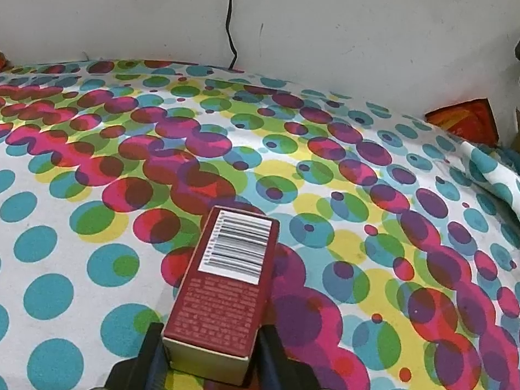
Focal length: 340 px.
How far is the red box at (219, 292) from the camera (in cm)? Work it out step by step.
True size ≈ 2.8 cm
Edges: (181, 282), (264, 305)
Size in pixels = √((264 − 181)² + (305 − 282)²) = 86 px
Depth = focal length × true size ÷ size in pixels = 340 × 2.8 ÷ 86 = 11.1 cm
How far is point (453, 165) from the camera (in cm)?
23.1
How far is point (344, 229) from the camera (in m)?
0.174
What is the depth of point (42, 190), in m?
0.183
